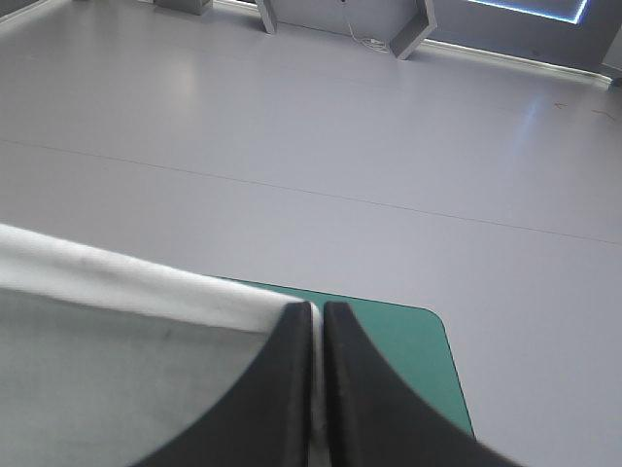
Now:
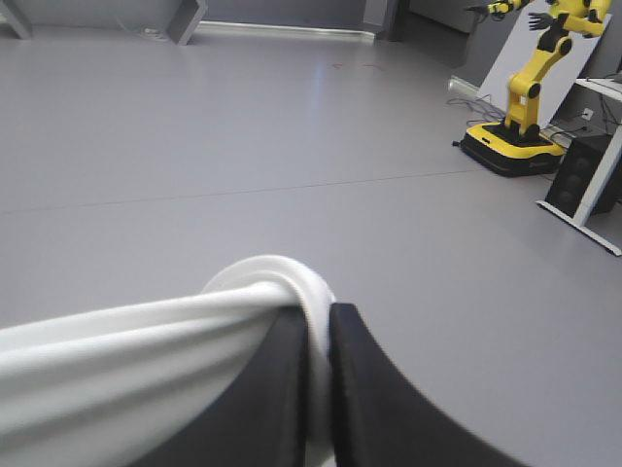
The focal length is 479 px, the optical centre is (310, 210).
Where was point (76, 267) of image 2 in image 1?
[279, 239]
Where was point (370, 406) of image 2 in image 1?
on the gripper
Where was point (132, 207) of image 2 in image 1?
[334, 199]
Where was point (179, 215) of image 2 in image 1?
[375, 217]
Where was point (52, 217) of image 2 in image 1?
[267, 190]
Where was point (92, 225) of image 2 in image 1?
[298, 206]
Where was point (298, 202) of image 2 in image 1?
[498, 237]
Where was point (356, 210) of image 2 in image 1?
[564, 263]
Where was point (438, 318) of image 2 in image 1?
out of view
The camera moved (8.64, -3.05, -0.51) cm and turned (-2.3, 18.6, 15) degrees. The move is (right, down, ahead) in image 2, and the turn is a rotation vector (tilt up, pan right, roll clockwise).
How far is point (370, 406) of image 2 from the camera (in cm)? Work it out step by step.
Same point in image 1: it moves with the camera, so can't triangulate
Depth: about 7.5 cm
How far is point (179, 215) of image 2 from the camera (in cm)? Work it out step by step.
Same point in image 1: (375, 217)
Lens distortion: small
Without the rotation = (375, 217) rotated by (2.3, -18.6, -15) degrees = (217, 201)
Parallax in x = 217 - 179 = 38 px
Pixels from centre = 217 - 310 = -93 px
Depth = (focal length * move right - pixels from centre * move ahead) / parallax = (479 * 8.64 - (-93) * (-0.51)) / 38 = (4138.56 - 47.43) / 38 = 4091.13 / 38 = 107.7 cm
